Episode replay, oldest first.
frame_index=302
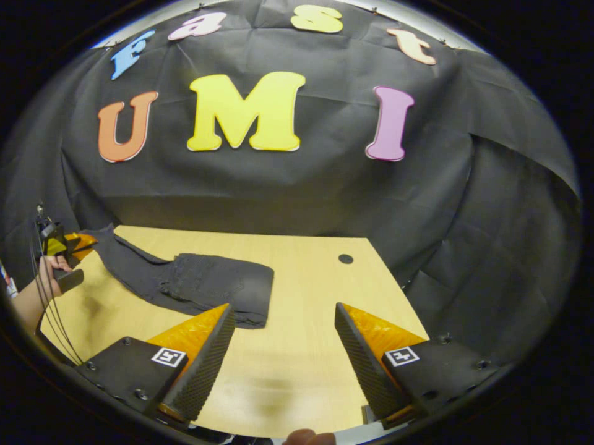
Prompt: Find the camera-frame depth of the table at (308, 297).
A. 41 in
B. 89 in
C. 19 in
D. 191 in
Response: C. 19 in

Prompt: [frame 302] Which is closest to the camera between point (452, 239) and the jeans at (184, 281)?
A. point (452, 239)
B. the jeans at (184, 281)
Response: B. the jeans at (184, 281)

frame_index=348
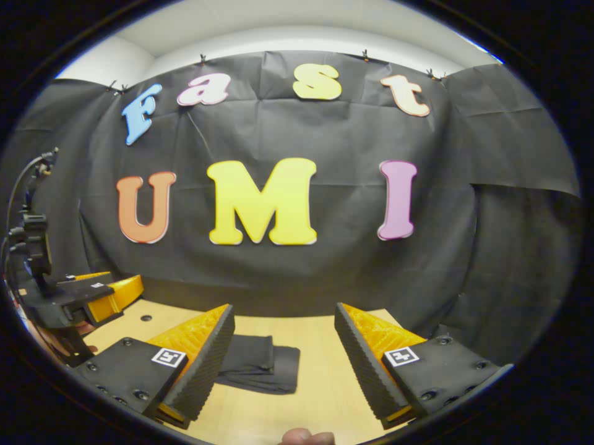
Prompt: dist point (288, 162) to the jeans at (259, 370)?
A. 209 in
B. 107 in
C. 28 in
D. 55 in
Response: C. 28 in

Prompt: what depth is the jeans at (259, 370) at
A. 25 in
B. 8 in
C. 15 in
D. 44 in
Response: C. 15 in

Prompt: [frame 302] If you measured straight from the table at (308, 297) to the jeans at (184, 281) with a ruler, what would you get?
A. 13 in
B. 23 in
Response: A. 13 in

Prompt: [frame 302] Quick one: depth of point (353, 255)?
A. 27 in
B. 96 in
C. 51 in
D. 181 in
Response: A. 27 in

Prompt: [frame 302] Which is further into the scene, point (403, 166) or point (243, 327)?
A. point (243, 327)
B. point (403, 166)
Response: B. point (403, 166)

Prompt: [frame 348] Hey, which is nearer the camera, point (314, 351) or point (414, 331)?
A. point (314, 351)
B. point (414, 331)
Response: A. point (314, 351)

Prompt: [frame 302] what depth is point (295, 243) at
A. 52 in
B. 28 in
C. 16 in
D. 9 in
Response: B. 28 in

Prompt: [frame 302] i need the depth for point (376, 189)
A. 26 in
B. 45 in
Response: A. 26 in

